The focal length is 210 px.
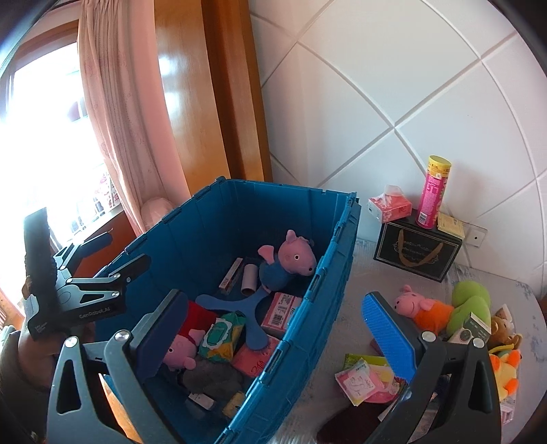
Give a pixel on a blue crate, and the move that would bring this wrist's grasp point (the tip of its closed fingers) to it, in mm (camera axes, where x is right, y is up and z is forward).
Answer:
[338,253], offset (105, 1, 196)

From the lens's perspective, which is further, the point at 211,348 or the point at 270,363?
the point at 211,348

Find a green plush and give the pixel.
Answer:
(470,304)

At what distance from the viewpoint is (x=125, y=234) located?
49.70 inches

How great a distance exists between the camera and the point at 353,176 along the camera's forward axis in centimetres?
67.5

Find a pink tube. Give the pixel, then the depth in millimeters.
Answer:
[432,191], 438 millimeters

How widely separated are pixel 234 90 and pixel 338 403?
3.078ft

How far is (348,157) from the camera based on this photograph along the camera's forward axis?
0.644m

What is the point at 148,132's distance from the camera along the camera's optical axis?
1156 millimetres

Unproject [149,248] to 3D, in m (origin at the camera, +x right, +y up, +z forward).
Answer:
(-0.284, -0.039, 0.424)

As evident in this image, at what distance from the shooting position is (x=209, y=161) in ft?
2.523

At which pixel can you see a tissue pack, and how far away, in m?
(390, 208), 0.528 m

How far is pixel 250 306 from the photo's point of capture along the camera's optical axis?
0.555 meters

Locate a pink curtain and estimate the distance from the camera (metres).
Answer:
(113, 137), 0.852 metres

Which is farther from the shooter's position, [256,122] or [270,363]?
[256,122]

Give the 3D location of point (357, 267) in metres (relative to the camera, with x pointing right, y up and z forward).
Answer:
(0.288, -0.124, 0.669)

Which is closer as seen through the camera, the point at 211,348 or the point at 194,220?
the point at 211,348

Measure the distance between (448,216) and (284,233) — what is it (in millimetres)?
562

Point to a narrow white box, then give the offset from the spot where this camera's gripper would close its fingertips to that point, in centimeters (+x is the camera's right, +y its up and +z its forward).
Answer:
(231, 272), offset (-13.5, -9.8, 53.3)

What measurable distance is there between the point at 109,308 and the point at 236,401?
400 millimetres

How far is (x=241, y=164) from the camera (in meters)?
0.765

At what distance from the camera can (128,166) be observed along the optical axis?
41.75 inches

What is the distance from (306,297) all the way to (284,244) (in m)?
0.297
